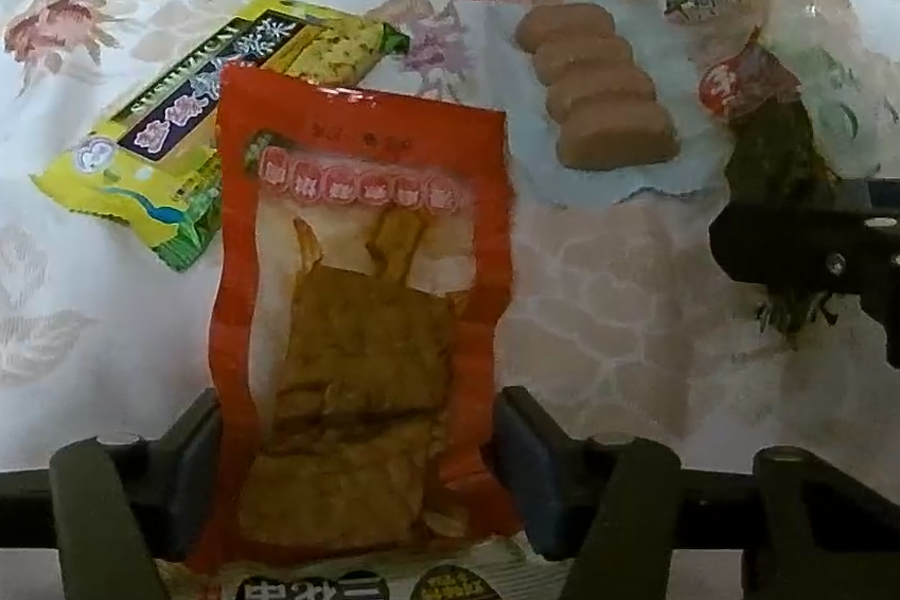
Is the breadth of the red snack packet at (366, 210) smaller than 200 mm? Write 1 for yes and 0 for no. 1
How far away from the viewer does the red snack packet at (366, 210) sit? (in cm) Depth: 18.2 cm.
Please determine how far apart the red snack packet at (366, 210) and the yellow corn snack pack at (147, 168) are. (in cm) Around 6.1 cm.
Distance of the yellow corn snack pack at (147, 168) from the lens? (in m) Estimated at 0.201 m.
